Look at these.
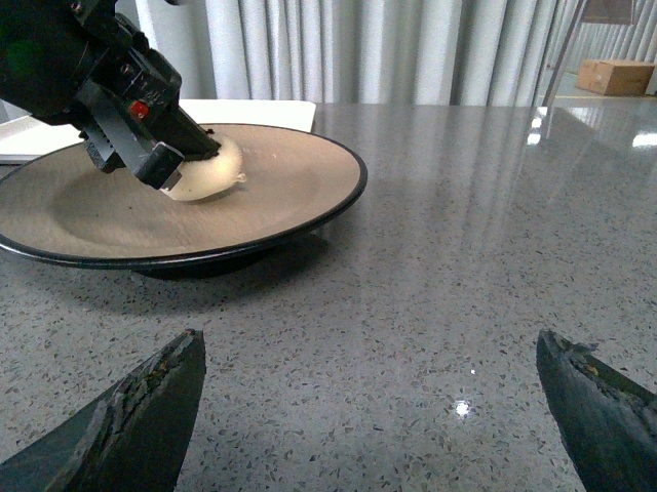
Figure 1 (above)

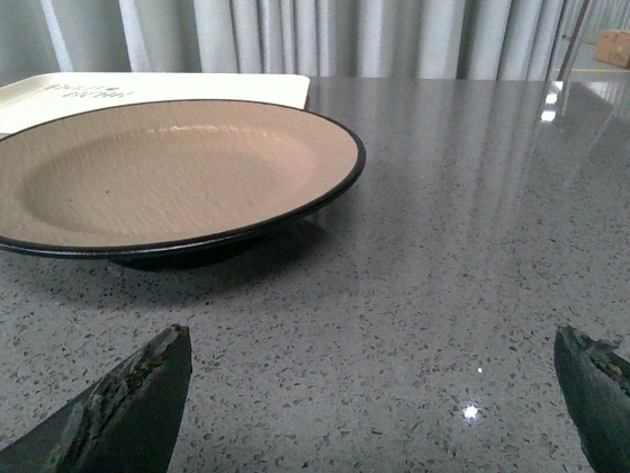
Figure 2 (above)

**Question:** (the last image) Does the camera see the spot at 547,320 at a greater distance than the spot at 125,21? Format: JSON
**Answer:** {"result": false}

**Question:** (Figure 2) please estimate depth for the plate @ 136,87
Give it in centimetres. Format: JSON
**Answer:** {"result_cm": 61.9}

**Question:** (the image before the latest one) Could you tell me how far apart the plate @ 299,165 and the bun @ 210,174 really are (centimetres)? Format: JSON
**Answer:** {"result_cm": 7.2}

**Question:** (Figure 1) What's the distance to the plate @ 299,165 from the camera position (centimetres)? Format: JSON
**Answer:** {"result_cm": 31.7}

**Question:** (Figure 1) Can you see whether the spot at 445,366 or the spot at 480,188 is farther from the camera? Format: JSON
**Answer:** {"result": "spot at 480,188"}

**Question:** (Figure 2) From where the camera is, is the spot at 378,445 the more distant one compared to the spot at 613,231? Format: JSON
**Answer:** {"result": false}

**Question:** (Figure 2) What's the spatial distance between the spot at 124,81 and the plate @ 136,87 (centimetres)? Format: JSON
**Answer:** {"result_cm": 4.1}

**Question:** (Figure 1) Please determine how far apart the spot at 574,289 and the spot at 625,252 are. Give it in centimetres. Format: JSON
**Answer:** {"result_cm": 7.2}

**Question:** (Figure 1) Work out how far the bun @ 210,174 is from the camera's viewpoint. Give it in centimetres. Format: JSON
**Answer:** {"result_cm": 27.5}

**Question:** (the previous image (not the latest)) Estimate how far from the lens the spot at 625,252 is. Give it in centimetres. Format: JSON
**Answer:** {"result_cm": 27.6}

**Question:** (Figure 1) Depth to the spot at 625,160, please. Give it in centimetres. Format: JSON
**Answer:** {"result_cm": 45.3}

